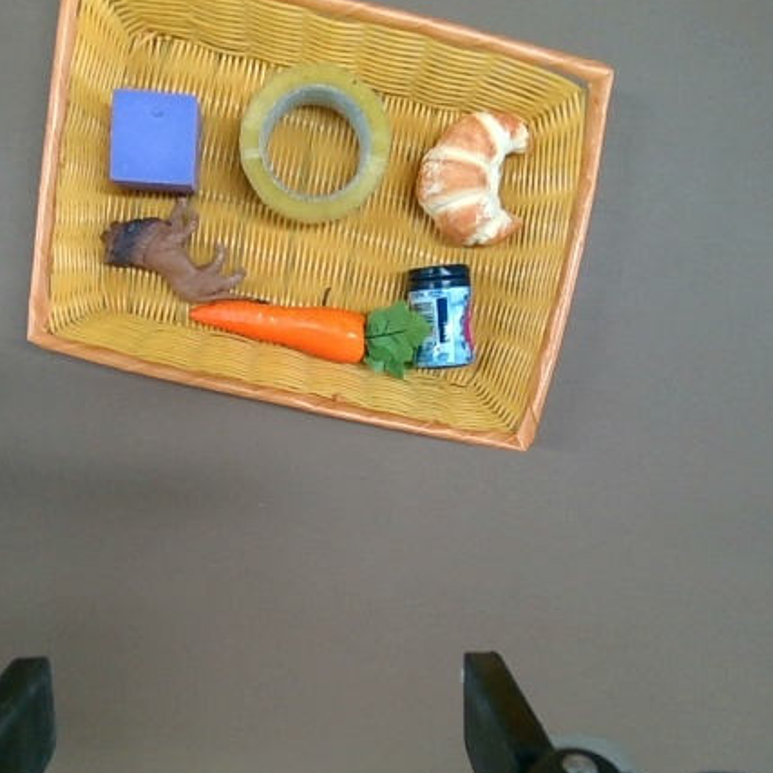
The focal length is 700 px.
To grasp the tape, the gripper must open about 11 cm.
